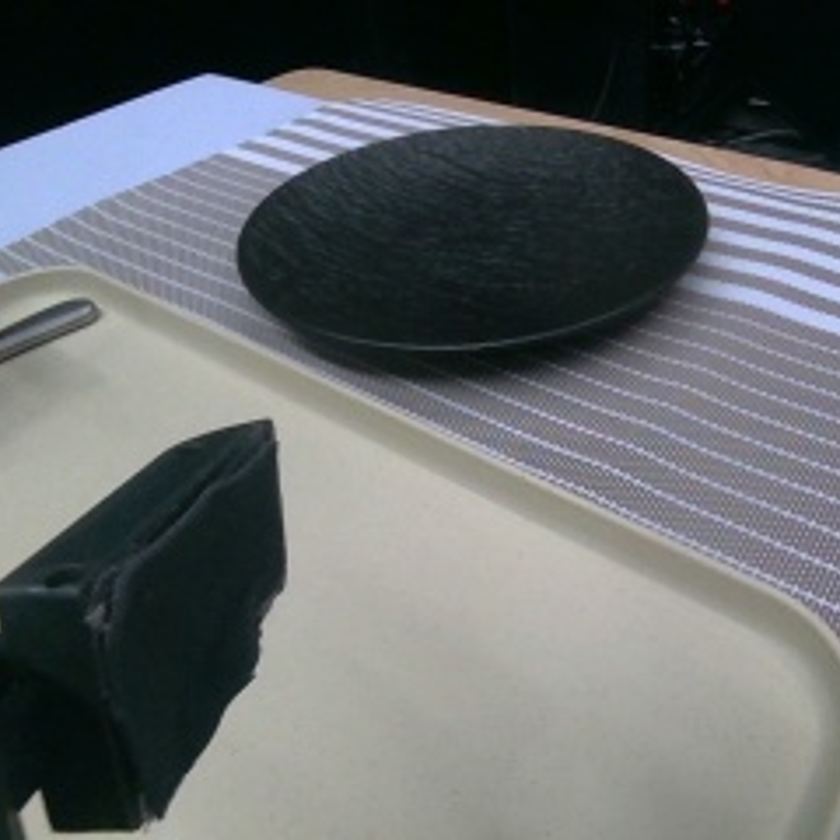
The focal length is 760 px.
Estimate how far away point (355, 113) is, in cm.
51.3
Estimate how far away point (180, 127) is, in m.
0.508
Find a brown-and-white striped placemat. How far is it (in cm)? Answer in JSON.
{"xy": [757, 418], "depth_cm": 26.7}
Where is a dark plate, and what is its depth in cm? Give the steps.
Position in the image: (484, 236)
Opposite edges: (238, 249), (703, 227)
Apparent span = √((703 - 238)² + (249 - 227)²) = 466 px
True span ≈ 20.0 cm
Distance from the camera = focal length · true span / apparent span = 760 · 20.0 / 466 = 32.6 cm
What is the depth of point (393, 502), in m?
0.241
